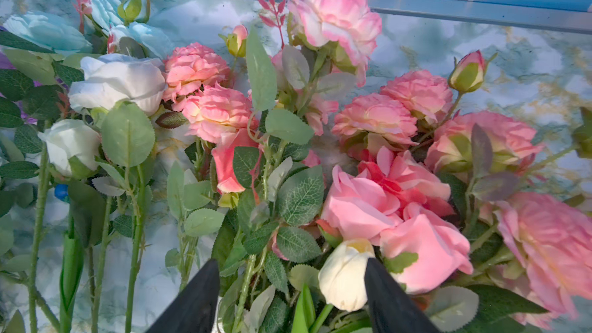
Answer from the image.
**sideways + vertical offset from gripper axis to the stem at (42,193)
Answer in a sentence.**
The sideways and vertical offset from the gripper's axis to the stem at (42,193) is 0.264 metres to the left and 0.063 metres down.

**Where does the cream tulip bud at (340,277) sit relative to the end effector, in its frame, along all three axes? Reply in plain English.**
0.035 metres to the right, 0.048 metres down and 0.030 metres forward to reach the cream tulip bud at (340,277).

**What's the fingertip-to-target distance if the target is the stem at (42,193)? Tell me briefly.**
Something like 0.299 metres.

